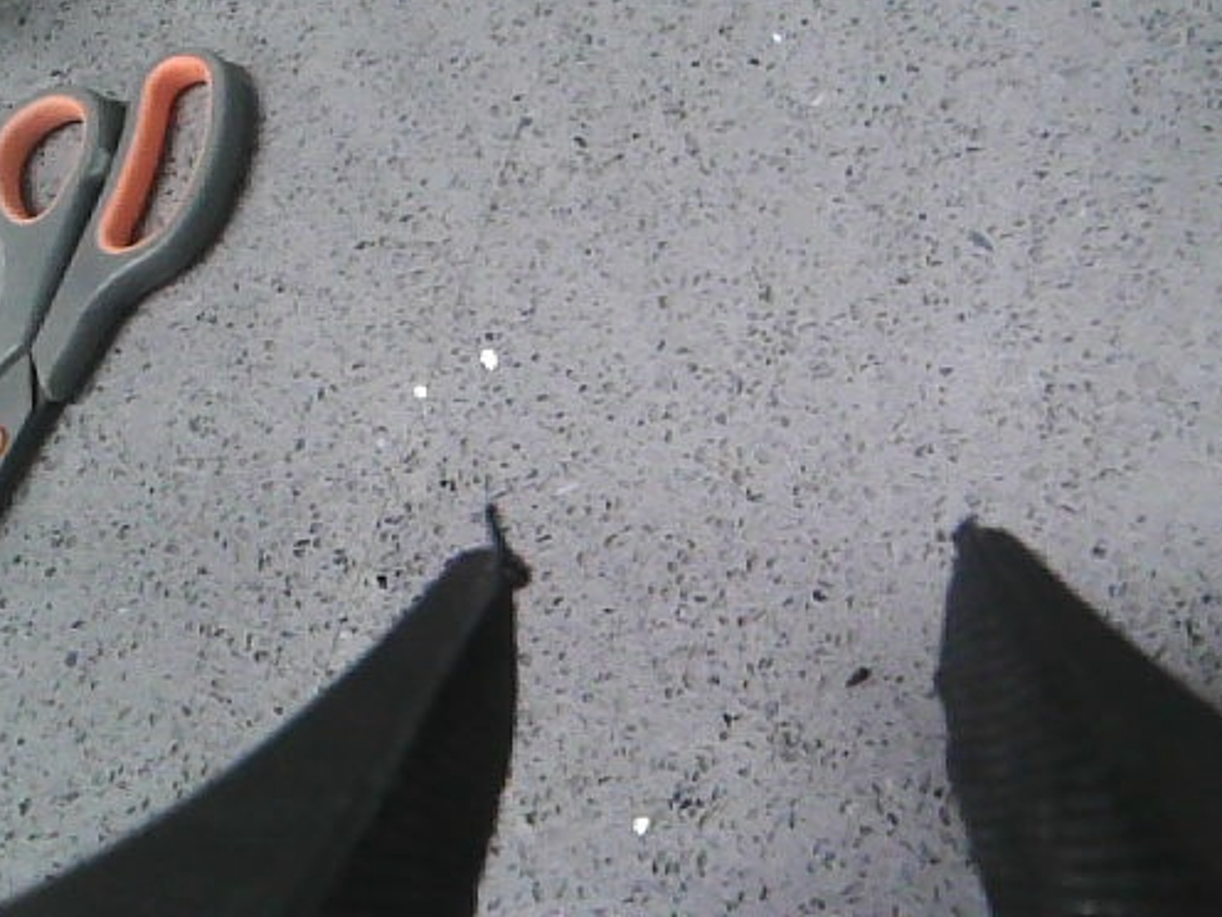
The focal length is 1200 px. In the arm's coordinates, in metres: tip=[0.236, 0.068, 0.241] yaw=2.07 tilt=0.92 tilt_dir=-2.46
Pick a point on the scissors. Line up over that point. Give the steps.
Scissors: pixel (82, 262)
Where the gripper would land: (909, 811)
Error right in the picture: about -0.195 m
Error up in the picture: about 0.139 m
Picture right, in the arm's axes = (cos(yaw), sin(yaw)) = (cos(2.07), sin(2.07)) = (-0.479, 0.878)
Picture up, in the arm's axes = (-sin(yaw), cos(yaw)) = (-0.878, -0.479)
Move = error right * picture right + error up * picture up = -0.195 * (-0.479, 0.878) + 0.139 * (-0.878, -0.479) = (-0.029, -0.238) m
Target = tip + move = (0.236, 0.068) + (-0.029, -0.238) = (0.207, -0.170) m
Distance to move = sqrt((-0.029)^2 + (-0.238)^2) = 0.240 m
Lined up to begin with (within 0.02 m)? 0.240 >= 0.02, so no
